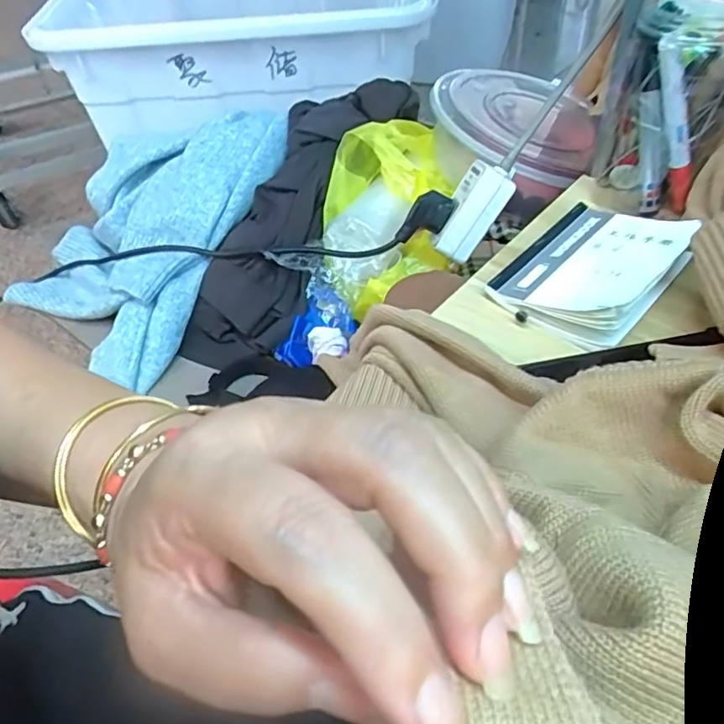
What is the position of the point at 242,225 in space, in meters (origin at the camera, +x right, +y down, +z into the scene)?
(-0.133, -0.152, 0.647)

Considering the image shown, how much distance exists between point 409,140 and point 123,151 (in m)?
0.375

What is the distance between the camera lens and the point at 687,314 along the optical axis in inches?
16.49

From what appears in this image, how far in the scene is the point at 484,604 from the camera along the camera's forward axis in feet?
0.368

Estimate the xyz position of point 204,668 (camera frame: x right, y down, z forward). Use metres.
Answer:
(-0.037, 0.071, 0.135)

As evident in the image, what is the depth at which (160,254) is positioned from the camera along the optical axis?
0.645 metres

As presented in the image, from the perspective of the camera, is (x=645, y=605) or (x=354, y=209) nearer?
(x=645, y=605)

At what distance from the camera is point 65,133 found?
1.884 meters

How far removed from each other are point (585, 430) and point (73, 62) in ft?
3.645

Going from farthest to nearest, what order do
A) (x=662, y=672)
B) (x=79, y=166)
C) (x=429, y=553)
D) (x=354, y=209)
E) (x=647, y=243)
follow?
(x=79, y=166)
(x=354, y=209)
(x=647, y=243)
(x=662, y=672)
(x=429, y=553)

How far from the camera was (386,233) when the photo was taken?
1.868ft

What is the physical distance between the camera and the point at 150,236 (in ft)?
2.156

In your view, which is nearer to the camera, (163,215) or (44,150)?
(163,215)

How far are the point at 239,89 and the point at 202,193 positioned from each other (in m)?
0.553

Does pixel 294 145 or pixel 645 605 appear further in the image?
pixel 294 145

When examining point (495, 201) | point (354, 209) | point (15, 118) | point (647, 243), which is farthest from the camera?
point (15, 118)

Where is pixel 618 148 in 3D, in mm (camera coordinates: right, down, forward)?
(213, -178, 484)

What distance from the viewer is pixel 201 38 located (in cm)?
102.0

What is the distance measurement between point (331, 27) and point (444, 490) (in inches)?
41.75

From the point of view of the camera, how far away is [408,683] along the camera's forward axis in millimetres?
102

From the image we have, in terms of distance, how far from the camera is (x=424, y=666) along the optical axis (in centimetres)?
10.5

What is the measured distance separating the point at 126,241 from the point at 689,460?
0.610m

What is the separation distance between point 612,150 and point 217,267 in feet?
1.331
